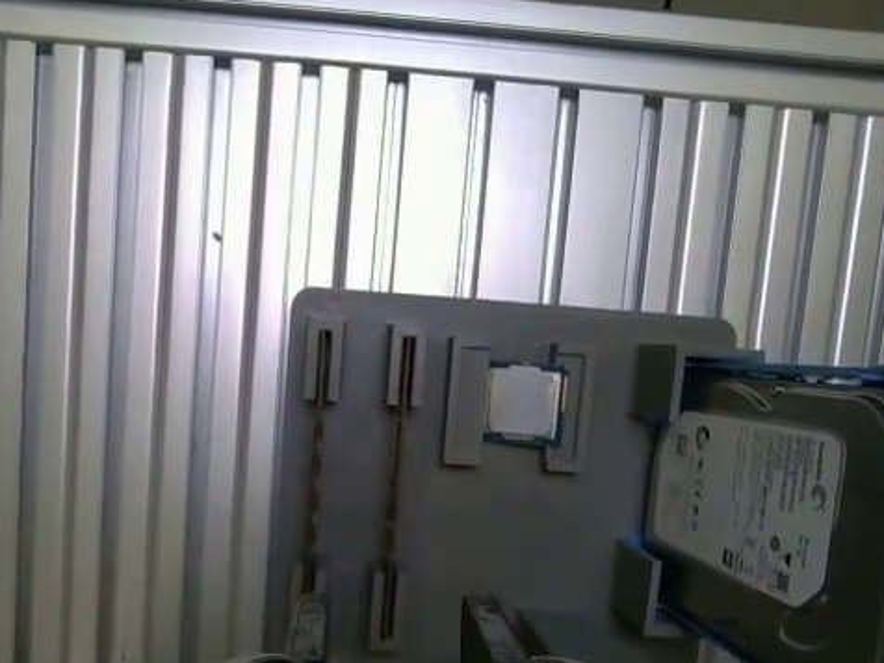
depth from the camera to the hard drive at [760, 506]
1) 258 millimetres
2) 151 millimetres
1)

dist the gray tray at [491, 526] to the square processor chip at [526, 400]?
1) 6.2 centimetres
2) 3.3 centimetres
1)

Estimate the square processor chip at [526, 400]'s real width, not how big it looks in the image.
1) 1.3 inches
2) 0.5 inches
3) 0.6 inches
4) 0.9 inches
1)

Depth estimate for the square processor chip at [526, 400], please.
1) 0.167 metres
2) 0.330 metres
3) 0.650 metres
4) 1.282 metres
2)

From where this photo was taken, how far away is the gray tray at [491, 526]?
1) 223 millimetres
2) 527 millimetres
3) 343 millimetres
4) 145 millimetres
3)

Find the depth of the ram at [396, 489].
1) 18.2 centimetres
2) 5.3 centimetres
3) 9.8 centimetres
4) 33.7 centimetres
4)

